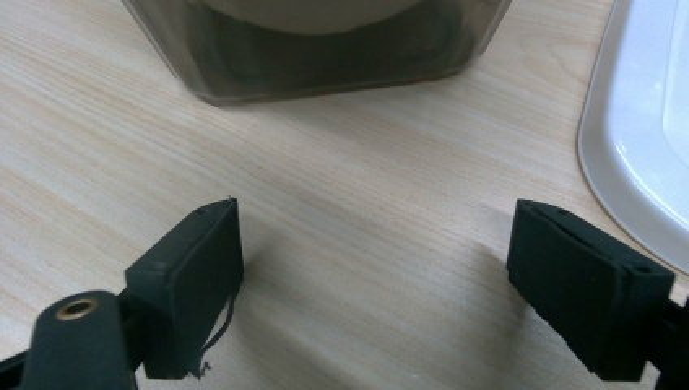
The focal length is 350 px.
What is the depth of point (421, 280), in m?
0.102
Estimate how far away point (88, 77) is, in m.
0.144
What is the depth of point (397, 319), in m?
0.097
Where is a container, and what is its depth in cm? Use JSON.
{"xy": [247, 49], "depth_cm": 11.1}
